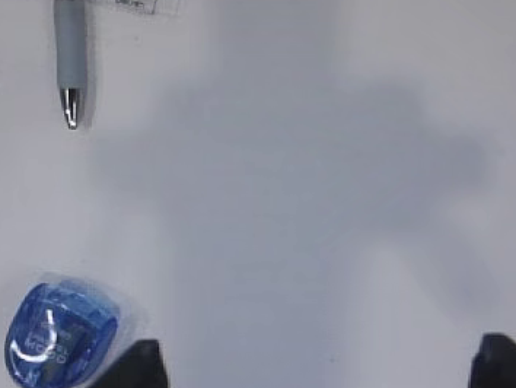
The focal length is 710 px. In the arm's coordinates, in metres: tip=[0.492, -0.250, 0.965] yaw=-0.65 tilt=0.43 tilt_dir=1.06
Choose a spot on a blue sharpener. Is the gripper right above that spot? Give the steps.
Blue sharpener: pixel (63, 336)
Going straight down, the gripper lands at: (334, 268)
Offset right in the image ≈ -0.107 m
Offset up in the image ≈ -0.024 m
Image right, in the arm's axes = (cos(yaw), sin(yaw)) = (cos(-0.65), sin(-0.65)) = (0.796, -0.605)
Image up, in the arm's axes = (-sin(yaw), cos(yaw)) = (0.605, 0.796)
Move = offset right × image right + offset up × image up = -0.107 × (0.796, -0.605) + (-0.024) × (0.605, 0.796) = (-0.100, 0.046) m
Goal = tip + move = (0.492, -0.250) + (-0.100, 0.046) = (0.392, -0.204) m
Distance to move = √((-0.100)² + 0.046²) = 0.110 m
Lined up (within 0.02 m)? 0.110 ≥ 0.02, so no
